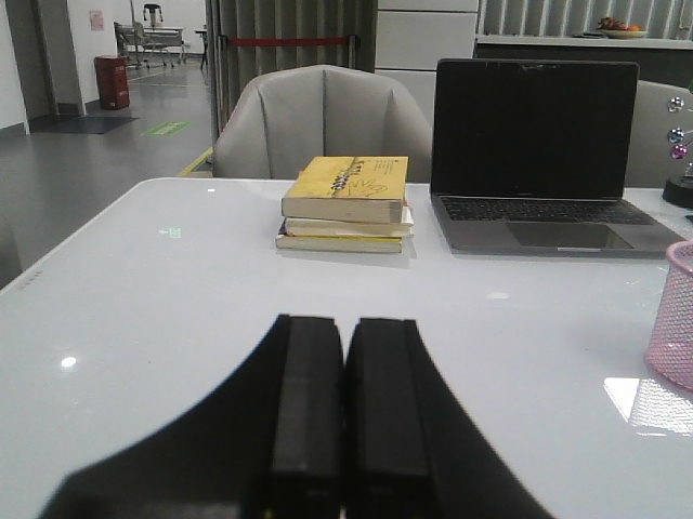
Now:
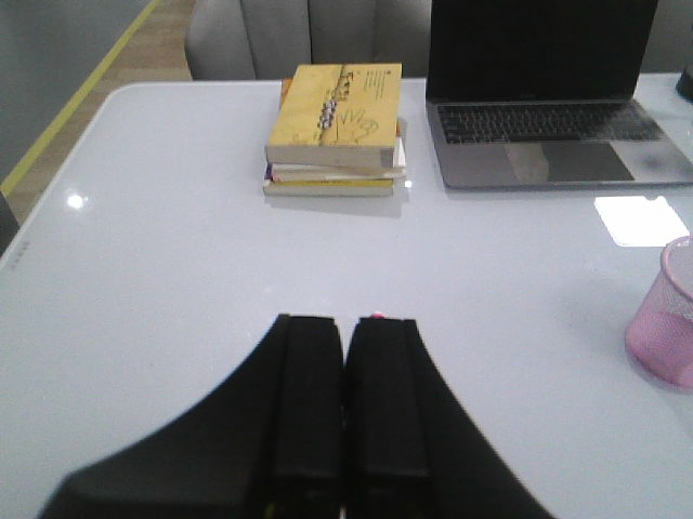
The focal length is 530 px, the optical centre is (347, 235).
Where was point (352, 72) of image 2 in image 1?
[363, 160]
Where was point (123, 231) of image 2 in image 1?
[137, 268]
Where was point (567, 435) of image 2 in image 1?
[595, 435]
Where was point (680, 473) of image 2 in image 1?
out of view
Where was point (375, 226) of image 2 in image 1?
[383, 273]
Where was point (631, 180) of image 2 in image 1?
[630, 248]
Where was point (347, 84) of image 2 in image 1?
[358, 167]
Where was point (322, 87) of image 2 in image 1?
[336, 167]
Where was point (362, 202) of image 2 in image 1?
[371, 256]
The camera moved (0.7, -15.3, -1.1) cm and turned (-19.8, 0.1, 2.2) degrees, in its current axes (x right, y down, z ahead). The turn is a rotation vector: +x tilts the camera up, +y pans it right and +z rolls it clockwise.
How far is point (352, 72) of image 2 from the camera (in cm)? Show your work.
Same point in image 1: (363, 160)
Lens distortion: small
With the camera's turn undone = (363, 160) rotated by (19.8, -0.1, -2.2) degrees = (357, -46)
Shift in y = -46 - 72 = -118 px
Pixels from centre = -46 - 235 = -281 px
Depth = (focal length · move down - pixels from centre · move ahead) / shift = (530 · (-15.3) - (-281) · (-1.1)) / (-118) = (-8109 - 309.1) / (-118) = -8418.1 / (-118) = 71.3 cm
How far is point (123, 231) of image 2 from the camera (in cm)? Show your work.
Same point in image 1: (137, 268)
Lens distortion: small
With the camera's turn undone = (137, 268) rotated by (19.8, -0.1, -2.2) degrees = (126, 89)
Shift in y = 89 - 231 = -142 px
Pixels from centre = 89 - 235 = -146 px
Depth = (focal length · move down - pixels from centre · move ahead) / shift = (530 · (-15.3) - (-146) · (-1.1)) / (-142) = (-8109 - 160.6) / (-142) = -8269.6 / (-142) = 58.2 cm
